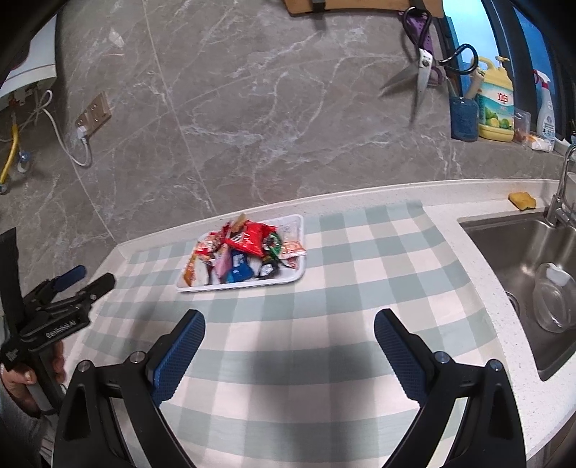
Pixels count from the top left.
Is the spot at pixel (412, 126) or the spot at pixel (172, 272) the nearer one?

the spot at pixel (412, 126)

Judging from the image, how far is the spot at pixel (115, 328) from the spot at pixel (172, 272)? Roughly is fine.

about 22cm

which is deeper the spot at pixel (183, 203) or the spot at pixel (247, 369)

the spot at pixel (183, 203)

What's the camera depth reading for the spot at pixel (268, 77)? Roughly is fine.

about 34cm

Which of these two is further from the camera: the spot at pixel (115, 328), the spot at pixel (328, 328)?

the spot at pixel (115, 328)

